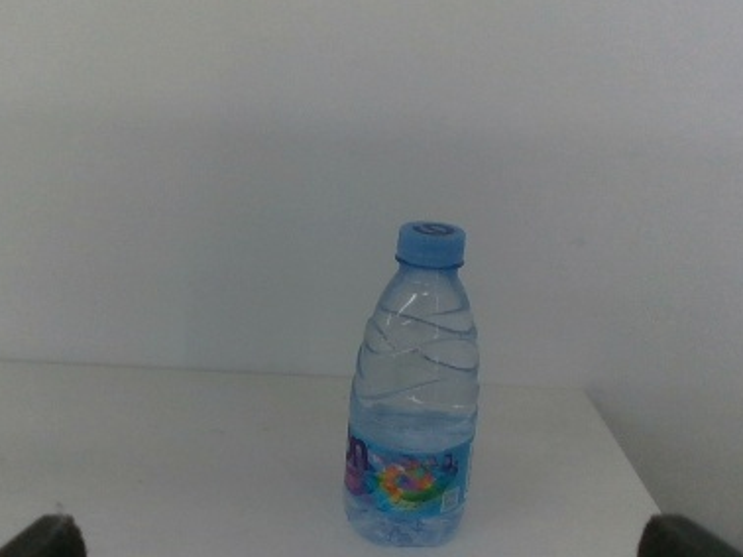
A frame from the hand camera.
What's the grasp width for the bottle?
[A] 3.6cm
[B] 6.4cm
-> B
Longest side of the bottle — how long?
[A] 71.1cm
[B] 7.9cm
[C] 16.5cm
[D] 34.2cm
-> C
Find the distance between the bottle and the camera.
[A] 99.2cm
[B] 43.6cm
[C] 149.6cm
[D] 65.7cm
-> B
